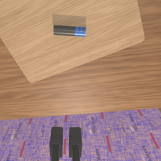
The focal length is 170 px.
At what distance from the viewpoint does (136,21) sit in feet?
1.25

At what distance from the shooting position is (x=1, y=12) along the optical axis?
0.35 m

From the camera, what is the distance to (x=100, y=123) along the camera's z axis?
0.82 metres

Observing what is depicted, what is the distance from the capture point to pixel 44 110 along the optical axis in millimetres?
501

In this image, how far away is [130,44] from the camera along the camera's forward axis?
1.336ft

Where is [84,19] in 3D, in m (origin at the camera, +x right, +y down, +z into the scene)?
(0.009, -0.133, 0.371)

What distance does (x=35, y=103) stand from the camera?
48.5cm

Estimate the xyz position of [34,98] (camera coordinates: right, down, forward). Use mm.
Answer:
(-132, 53, 477)

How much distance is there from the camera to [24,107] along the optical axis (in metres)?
0.49

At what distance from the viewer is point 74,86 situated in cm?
46.2

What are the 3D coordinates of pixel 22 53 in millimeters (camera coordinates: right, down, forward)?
(-143, -66, 403)

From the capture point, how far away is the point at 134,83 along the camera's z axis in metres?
0.46
